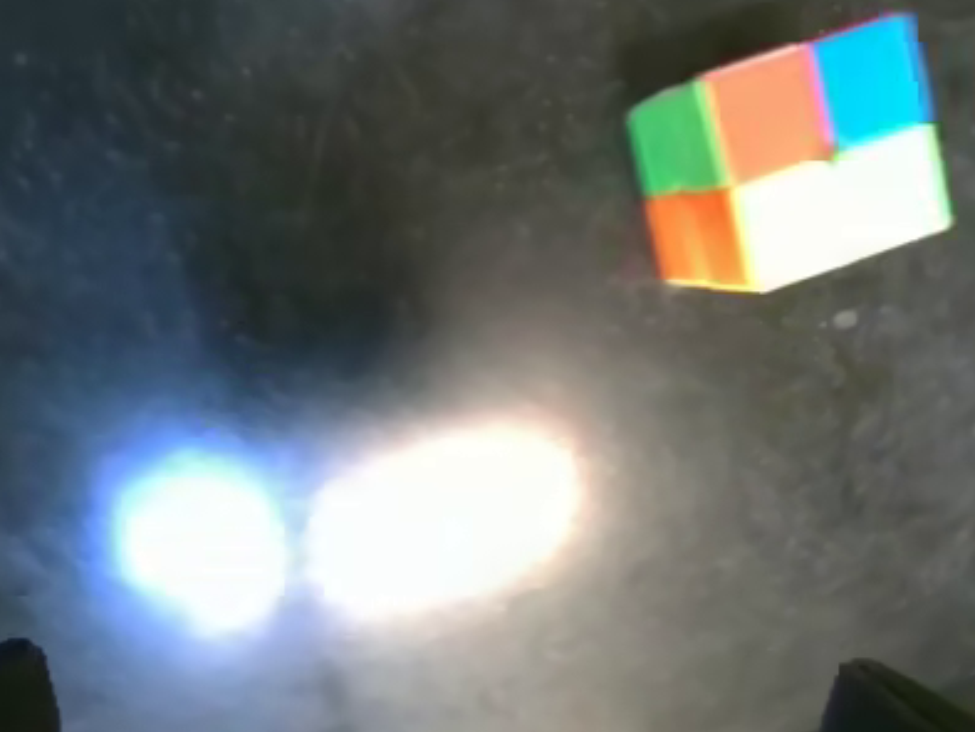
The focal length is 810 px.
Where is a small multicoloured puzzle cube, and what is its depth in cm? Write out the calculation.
Pixel: (785, 147)
Edges: (759, 55), (826, 271)
Span in pixels = sqrt((826 - 759)**2 + (271 - 55)**2) = 226 px
True span ~ 5.0 cm
Distance = focal length * true span / span in pixels = 810 * 5.0 / 226 = 17.9 cm
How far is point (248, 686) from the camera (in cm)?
23.7
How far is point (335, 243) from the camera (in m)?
0.219
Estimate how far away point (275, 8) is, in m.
0.207
